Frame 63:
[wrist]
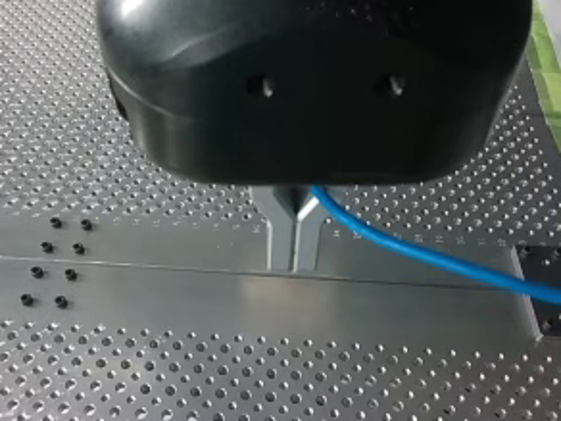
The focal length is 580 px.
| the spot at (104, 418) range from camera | 43.8 cm |
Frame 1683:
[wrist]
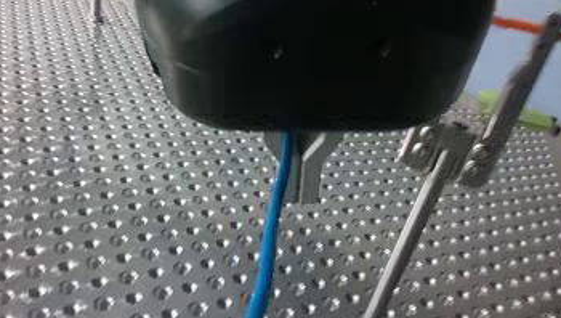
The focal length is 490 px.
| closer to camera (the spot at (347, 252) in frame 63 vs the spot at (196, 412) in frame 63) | The spot at (196, 412) in frame 63 |
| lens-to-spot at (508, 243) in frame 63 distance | 58.3 cm |
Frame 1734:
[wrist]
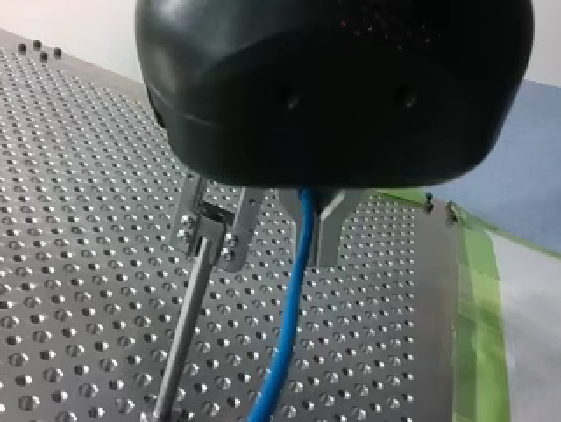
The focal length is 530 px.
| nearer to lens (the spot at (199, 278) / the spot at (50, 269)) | The spot at (199, 278) |
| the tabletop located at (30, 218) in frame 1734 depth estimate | 37.8 cm |
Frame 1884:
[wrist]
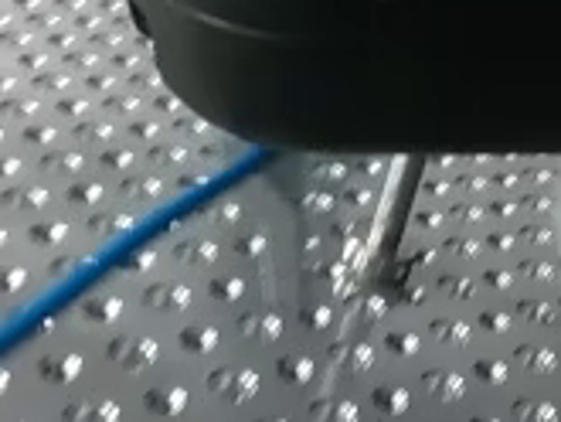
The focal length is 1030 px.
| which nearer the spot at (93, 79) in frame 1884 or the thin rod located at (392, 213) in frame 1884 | The thin rod located at (392, 213) in frame 1884 |
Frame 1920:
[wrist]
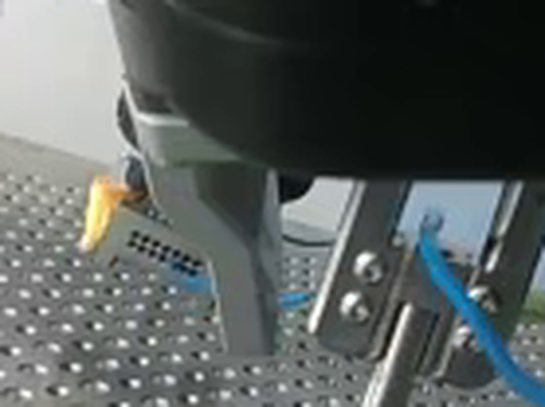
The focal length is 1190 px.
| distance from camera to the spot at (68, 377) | 39.6 cm |
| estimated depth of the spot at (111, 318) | 45.5 cm |
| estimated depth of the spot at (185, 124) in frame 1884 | 29.0 cm |
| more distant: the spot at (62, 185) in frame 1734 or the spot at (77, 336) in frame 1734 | The spot at (62, 185) in frame 1734 |
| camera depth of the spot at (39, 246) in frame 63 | 54.4 cm |
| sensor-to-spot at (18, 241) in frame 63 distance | 54.7 cm |
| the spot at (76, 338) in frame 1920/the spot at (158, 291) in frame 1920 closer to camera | The spot at (76, 338) in frame 1920 |
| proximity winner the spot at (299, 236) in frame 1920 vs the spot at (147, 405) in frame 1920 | The spot at (147, 405) in frame 1920 |
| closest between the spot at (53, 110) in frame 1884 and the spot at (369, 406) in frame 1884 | The spot at (369, 406) in frame 1884 |
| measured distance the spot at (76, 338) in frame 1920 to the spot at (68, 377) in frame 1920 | 3.3 cm |
